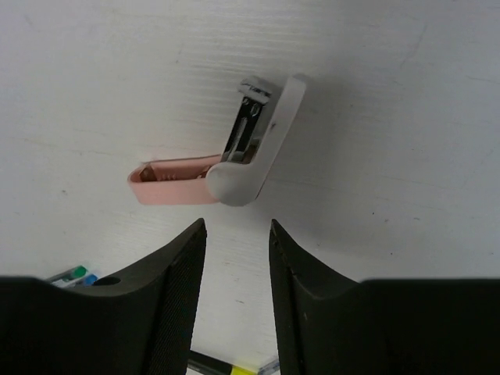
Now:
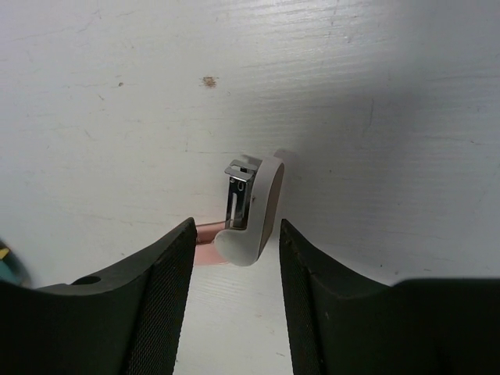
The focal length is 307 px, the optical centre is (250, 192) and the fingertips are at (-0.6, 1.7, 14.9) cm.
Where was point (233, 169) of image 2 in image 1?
[245, 88]
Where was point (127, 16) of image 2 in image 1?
out of view
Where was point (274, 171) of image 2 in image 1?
[300, 95]
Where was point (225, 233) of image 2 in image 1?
[223, 167]
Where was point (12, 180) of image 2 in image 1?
out of view
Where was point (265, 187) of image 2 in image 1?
[289, 113]
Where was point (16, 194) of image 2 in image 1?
out of view
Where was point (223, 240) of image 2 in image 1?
[218, 175]
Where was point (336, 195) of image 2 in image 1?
[349, 135]
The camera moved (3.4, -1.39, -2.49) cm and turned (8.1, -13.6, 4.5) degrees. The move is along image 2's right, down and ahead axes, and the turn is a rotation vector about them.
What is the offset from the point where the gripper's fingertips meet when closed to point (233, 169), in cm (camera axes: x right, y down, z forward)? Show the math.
In image 1: (245, 88)
Lens distortion: small
With the camera's turn undone = (245, 88) rotated by (-8.1, 13.6, -4.5) degrees = (311, 131)
Parallax in x = 311 − 233 = 78 px
Pixels from centre = 311 − 250 = 61 px
Depth = (focal length × move right − pixels from centre × move ahead) ÷ parallax = (307 × 3.4 − 61 × (-2.49)) ÷ 78 = (1043.8 − (-151.89)) ÷ 78 = 1195.69 ÷ 78 = 15.3 cm
Right of the camera = (x − centre x) × depth ÷ focal length = (233 − 250) × 15.3 ÷ 307 = -0.8 cm
Down from the camera = (y − centre y) × depth ÷ focal length = (169 − 192) × 15.3 ÷ 307 = -1.1 cm
Offset = (right, down, depth) − fingertips = (-0.8, -1.1, 15.3) − (-0.6, 1.7, 14.9) = (-0.2, -2.8, 0.4) cm
If I closed now, would that point be between the fingertips? no
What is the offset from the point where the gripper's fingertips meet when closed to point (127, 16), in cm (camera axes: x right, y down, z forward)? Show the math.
In image 1: out of view, so can't triangulate
Depth by eye ≈ 14.3 cm
Right of the camera = (x − centre x) × depth ÷ focal length = (127 − 250) × 14.3 ÷ 307 = -5.7 cm
Down from the camera = (y − centre y) × depth ÷ focal length = (16 − 192) × 14.3 ÷ 307 = -8.2 cm
Offset = (right, down, depth) − fingertips = (-5.7, -8.2, 14.3) − (-0.6, 1.7, 14.9) = (-5.1, -9.9, -0.6) cm
If I closed now, would that point be between the fingertips? no
